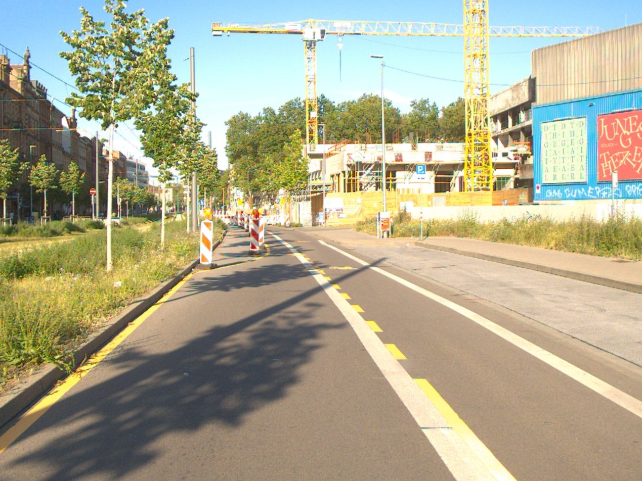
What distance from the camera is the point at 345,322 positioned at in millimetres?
11282

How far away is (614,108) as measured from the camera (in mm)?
53986

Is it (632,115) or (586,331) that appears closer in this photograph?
(586,331)

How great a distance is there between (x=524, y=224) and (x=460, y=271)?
11.5 metres

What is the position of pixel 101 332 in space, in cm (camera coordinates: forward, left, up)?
(944, 253, -101)

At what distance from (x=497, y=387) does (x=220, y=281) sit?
425 inches

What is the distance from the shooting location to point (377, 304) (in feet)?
43.9

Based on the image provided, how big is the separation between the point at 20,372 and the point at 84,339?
6.20 ft

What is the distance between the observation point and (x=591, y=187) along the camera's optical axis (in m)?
56.0

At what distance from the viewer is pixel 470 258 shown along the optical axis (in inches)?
988

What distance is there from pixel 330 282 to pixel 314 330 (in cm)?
717

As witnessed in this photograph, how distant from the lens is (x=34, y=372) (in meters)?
7.13

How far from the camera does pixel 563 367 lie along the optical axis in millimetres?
8351

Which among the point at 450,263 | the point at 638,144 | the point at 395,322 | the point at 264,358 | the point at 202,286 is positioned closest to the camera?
the point at 264,358

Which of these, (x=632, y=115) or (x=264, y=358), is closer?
(x=264, y=358)

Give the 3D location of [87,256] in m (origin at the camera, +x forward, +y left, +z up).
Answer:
(18.54, 5.30, -0.35)

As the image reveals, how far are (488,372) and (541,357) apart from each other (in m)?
0.98

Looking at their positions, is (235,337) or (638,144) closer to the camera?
(235,337)

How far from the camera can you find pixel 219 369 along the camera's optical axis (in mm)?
7959

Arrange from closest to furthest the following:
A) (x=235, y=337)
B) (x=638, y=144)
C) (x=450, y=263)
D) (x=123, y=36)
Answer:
(x=235, y=337) → (x=123, y=36) → (x=450, y=263) → (x=638, y=144)

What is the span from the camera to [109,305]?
11671mm

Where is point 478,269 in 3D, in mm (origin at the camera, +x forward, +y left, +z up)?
(21143, -4051, -708)

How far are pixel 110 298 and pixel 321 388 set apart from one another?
6.06 metres
